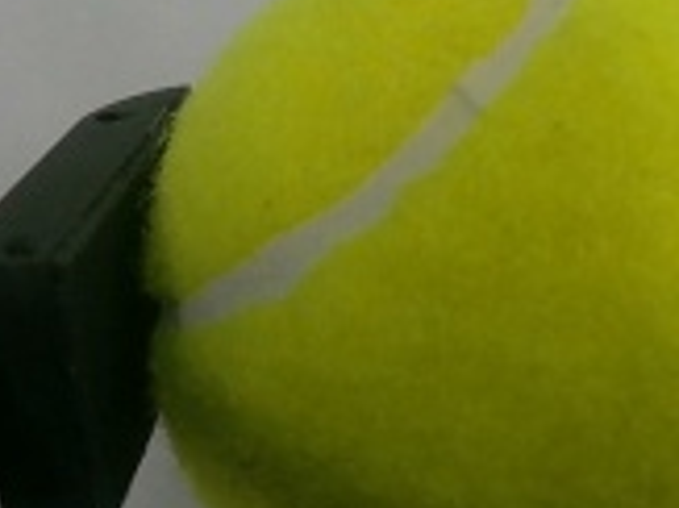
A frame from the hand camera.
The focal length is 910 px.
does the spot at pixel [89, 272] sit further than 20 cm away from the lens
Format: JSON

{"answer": false}

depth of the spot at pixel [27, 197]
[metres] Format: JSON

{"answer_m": 0.081}

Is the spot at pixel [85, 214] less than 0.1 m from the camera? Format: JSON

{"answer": true}

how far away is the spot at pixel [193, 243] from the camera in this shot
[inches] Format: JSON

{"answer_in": 2.6}

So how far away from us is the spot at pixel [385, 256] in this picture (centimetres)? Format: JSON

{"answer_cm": 5.5}

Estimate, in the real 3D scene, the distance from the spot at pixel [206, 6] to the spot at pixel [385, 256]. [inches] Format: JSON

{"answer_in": 3.6}

